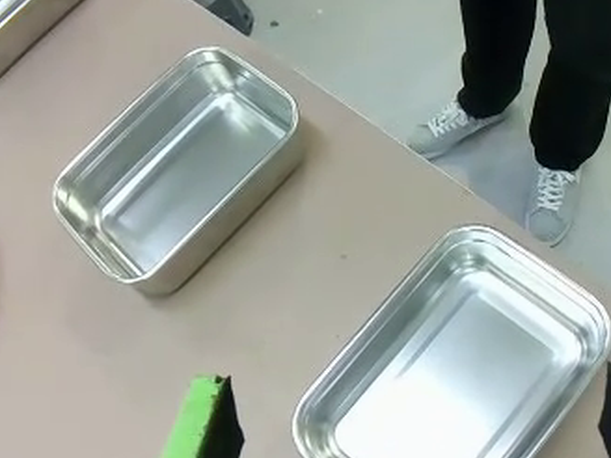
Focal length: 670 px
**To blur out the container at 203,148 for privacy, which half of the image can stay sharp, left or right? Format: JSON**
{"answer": "right"}

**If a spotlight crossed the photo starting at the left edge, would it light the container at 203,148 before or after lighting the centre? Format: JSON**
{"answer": "before"}

